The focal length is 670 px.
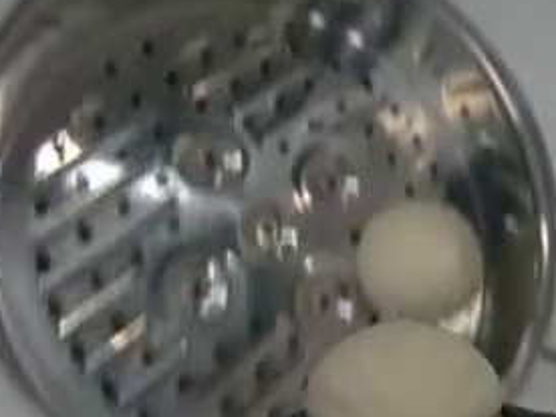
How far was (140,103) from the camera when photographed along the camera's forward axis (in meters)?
0.395

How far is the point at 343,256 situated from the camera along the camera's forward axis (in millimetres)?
389

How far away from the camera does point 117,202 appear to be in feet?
1.223

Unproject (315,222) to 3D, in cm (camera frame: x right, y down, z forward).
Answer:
(2.3, 0.9, 39.3)

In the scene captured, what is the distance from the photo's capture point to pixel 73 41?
37.7 centimetres

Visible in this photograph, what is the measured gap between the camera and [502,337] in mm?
342

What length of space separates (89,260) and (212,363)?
3.24 inches

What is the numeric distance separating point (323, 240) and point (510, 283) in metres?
0.111

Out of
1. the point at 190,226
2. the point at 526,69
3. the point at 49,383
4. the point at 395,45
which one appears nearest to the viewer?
the point at 49,383

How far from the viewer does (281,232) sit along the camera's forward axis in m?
0.386

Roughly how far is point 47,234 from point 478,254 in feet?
0.763

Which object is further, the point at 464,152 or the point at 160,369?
the point at 464,152

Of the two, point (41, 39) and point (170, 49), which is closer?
point (41, 39)

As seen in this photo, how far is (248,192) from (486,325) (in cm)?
15.5

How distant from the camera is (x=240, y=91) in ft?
1.354

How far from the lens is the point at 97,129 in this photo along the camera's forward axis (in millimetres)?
383

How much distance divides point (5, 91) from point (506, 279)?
0.271m

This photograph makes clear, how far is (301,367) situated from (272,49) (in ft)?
0.646

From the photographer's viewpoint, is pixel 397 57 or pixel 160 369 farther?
pixel 397 57

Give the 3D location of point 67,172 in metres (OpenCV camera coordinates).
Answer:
(-0.109, -0.018, 0.372)

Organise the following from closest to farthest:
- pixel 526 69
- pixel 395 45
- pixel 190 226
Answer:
pixel 190 226
pixel 395 45
pixel 526 69

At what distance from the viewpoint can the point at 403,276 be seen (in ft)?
1.163

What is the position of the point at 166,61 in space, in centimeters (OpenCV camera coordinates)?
(-6.3, -8.4, 40.8)
